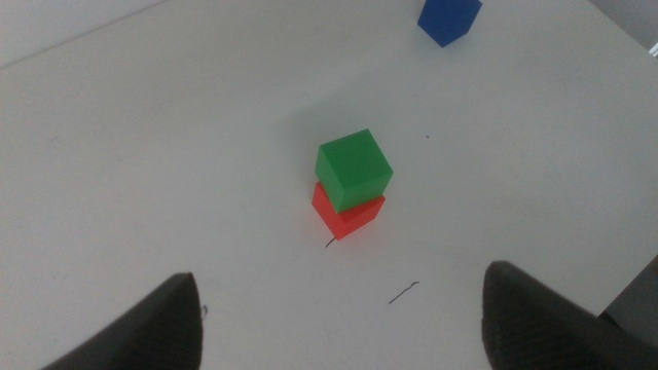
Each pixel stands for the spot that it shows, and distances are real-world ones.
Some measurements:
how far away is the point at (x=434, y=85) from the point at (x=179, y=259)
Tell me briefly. Estimated: 0.368 m.
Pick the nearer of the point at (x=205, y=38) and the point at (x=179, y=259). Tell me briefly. The point at (x=179, y=259) sits closer.
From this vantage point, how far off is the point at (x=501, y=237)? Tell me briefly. The point at (x=501, y=237) sits about 0.499 m away.
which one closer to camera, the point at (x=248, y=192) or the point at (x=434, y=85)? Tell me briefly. That's the point at (x=248, y=192).
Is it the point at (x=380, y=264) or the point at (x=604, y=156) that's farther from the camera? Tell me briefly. I think the point at (x=604, y=156).
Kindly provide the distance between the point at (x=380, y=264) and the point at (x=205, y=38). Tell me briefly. Around 0.360 m, point to point.
